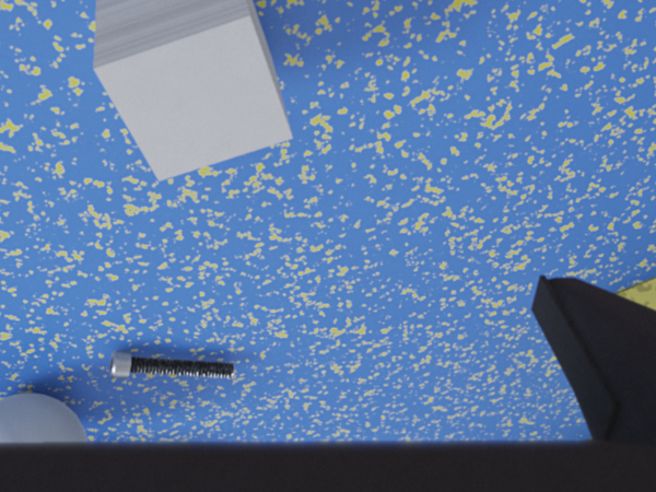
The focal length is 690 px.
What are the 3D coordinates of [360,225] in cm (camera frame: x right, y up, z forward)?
(1.0, 0.6, 21.4)

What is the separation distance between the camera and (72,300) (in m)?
0.213

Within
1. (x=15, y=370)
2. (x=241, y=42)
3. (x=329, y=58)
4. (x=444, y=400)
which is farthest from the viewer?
(x=444, y=400)

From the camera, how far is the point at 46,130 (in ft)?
0.542

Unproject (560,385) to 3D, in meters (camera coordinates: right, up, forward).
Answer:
(0.105, -0.063, 0.323)

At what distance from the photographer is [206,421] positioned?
28.6cm

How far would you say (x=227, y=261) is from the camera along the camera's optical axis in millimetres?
215

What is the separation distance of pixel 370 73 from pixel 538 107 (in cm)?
5.1

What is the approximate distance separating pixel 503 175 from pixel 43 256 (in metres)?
0.137

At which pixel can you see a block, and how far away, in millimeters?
(188, 71), 127 millimeters

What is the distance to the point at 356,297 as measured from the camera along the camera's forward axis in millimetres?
242

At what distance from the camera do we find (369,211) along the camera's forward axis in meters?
0.210

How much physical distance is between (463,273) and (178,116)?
138mm

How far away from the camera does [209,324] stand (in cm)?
23.7

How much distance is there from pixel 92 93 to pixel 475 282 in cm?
14.8

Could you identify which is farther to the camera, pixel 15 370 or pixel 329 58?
pixel 15 370

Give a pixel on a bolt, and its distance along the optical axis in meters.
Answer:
(162,365), 0.240 meters

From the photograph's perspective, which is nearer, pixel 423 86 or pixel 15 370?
pixel 423 86

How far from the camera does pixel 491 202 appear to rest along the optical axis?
219 mm
